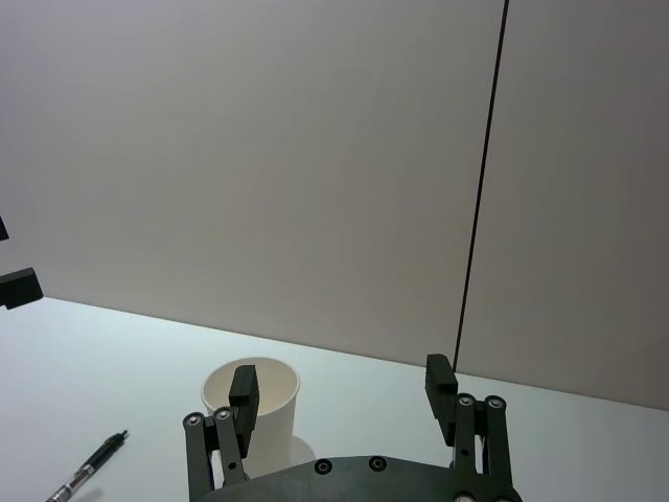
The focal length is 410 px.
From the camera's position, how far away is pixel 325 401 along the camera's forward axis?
513 millimetres

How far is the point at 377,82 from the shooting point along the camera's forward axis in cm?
47.6

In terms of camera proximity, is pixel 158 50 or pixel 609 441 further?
pixel 158 50

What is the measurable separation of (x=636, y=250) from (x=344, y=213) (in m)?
0.34

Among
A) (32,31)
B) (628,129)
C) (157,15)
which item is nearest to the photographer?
(628,129)

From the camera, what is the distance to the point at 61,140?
2.049ft

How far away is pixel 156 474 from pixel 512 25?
23.30 inches

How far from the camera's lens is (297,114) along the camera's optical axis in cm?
51.6

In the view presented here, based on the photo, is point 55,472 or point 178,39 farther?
point 178,39

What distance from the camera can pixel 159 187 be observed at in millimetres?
611

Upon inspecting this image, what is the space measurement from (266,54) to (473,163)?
281 mm

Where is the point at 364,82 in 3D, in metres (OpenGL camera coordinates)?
(0.038, 0.198, -0.480)

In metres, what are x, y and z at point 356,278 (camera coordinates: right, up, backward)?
(0.035, -0.038, -0.578)

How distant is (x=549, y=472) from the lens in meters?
0.42

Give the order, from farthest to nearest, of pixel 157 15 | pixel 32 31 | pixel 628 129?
1. pixel 32 31
2. pixel 157 15
3. pixel 628 129

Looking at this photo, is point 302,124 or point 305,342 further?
point 305,342

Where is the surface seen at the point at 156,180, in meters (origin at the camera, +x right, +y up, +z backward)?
(-0.260, 0.105, -0.608)

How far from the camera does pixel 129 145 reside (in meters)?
0.60

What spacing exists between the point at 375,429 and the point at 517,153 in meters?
0.35

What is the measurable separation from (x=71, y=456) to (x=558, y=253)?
23.62 inches

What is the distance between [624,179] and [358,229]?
307 millimetres

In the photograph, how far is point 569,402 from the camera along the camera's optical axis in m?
0.50

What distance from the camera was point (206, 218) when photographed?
23.98 inches
